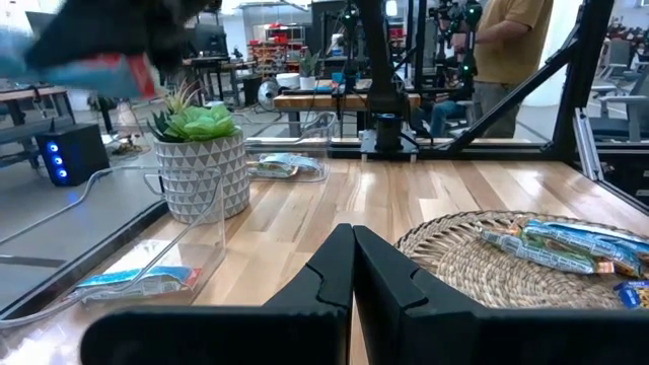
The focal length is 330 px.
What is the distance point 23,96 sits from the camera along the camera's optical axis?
308.3cm

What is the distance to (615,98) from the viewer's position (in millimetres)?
2602

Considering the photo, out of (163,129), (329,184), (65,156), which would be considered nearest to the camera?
(163,129)

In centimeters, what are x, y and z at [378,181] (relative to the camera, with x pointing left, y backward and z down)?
(-10.0, -62.9, -0.7)

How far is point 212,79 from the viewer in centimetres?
507.4

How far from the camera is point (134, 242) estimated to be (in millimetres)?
452

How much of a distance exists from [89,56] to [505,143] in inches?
31.26

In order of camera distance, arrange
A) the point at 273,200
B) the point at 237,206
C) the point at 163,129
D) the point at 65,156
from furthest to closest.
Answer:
1. the point at 65,156
2. the point at 273,200
3. the point at 237,206
4. the point at 163,129

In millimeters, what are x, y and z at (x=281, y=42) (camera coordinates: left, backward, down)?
(658, -4773, -2092)

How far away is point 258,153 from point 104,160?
3.485 m

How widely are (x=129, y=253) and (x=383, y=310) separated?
45.5 centimetres

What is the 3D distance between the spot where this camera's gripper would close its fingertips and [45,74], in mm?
256

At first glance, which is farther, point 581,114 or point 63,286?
point 581,114

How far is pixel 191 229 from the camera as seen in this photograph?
480 mm

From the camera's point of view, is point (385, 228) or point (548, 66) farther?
point (548, 66)

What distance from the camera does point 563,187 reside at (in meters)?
0.576

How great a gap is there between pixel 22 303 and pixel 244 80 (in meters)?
5.196

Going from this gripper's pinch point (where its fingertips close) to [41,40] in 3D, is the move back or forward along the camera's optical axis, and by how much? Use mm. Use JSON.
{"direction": "forward", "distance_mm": 104}

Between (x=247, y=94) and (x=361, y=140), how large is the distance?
4.729 metres

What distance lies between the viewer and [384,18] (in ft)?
1.891

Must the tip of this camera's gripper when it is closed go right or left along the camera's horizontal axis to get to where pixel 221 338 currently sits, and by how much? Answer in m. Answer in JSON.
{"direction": "left", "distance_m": 0.021}

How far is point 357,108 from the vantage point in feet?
5.945

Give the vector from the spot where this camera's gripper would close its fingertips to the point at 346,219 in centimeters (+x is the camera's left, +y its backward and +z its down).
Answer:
(-2.0, -39.1, 3.3)

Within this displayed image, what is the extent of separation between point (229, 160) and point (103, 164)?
3741mm

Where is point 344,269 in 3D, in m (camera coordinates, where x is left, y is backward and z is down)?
(-0.004, -0.073, 0.019)

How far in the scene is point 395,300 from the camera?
0.061 m

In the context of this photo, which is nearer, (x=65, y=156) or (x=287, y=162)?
(x=287, y=162)
